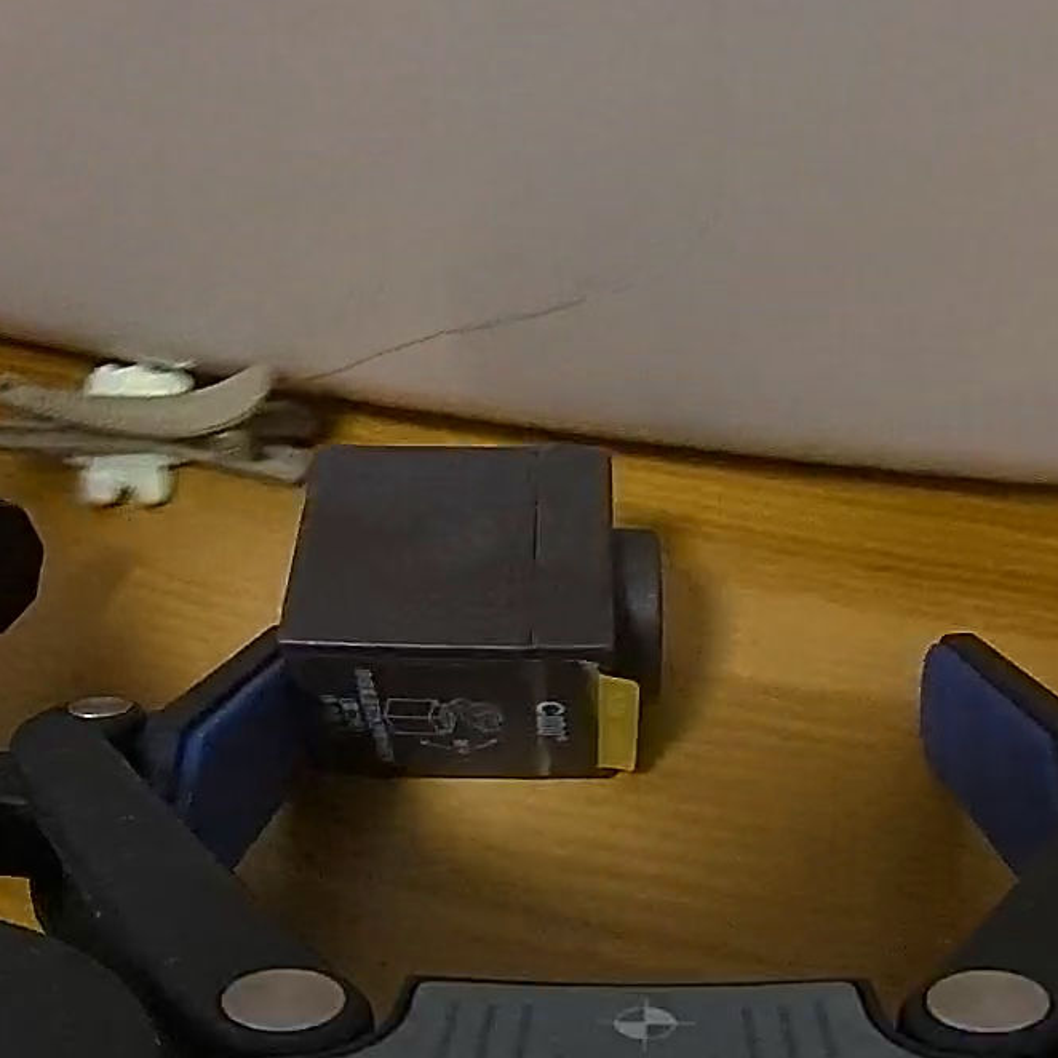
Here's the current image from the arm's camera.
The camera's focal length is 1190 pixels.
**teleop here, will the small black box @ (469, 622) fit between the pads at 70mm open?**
Yes

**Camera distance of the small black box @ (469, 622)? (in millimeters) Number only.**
121

